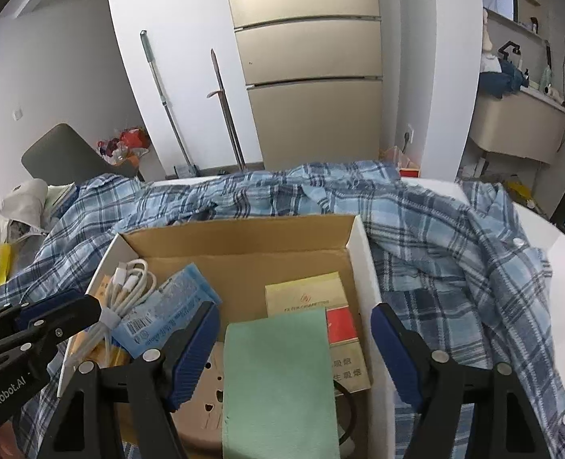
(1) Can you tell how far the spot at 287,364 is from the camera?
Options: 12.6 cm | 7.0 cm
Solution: 12.6 cm
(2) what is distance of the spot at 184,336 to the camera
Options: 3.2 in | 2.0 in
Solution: 3.2 in
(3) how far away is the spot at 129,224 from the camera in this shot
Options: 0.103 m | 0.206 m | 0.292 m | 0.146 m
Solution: 0.292 m
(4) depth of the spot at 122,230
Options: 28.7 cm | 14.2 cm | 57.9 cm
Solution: 28.7 cm
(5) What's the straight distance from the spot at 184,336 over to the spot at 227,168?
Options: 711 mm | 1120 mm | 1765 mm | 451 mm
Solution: 1765 mm
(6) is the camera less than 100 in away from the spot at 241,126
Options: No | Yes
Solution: Yes
